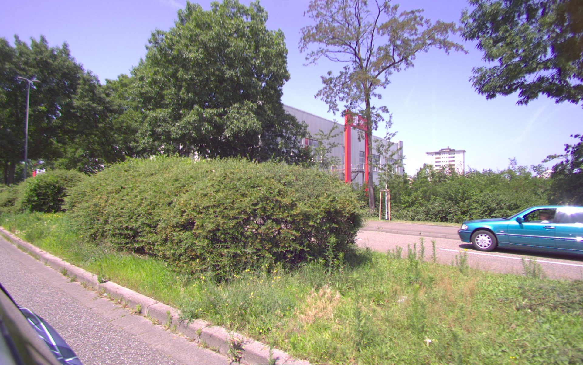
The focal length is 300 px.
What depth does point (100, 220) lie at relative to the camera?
651 centimetres

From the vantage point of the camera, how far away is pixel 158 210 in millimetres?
5026

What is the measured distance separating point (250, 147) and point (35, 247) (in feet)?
59.8

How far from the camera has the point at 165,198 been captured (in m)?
5.24

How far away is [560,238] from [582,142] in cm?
1150

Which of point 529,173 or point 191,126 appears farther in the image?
point 529,173

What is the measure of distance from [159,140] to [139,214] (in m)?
22.2

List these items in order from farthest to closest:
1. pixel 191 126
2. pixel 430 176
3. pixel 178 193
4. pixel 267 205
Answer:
pixel 430 176 > pixel 191 126 > pixel 178 193 > pixel 267 205

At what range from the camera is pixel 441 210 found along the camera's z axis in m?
21.7

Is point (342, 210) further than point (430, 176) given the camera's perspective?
No

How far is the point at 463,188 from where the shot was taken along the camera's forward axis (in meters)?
24.8

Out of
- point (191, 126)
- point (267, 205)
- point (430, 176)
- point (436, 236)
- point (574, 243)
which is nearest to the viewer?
point (267, 205)

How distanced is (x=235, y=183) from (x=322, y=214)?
53.0 inches

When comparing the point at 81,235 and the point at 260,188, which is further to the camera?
the point at 81,235

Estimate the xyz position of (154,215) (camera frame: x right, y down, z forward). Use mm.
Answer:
(-2257, 560, 5143)

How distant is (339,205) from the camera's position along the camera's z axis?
165 inches

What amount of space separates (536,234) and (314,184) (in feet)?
24.4

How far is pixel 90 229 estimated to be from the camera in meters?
6.72

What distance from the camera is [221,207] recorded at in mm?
4172

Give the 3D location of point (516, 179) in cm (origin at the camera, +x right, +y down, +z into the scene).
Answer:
(1666, -15, 2193)

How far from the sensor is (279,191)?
428cm

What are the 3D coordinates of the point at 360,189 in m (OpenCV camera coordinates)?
(1.05, 0.12, 4.34)

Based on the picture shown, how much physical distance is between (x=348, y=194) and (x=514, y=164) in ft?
92.6
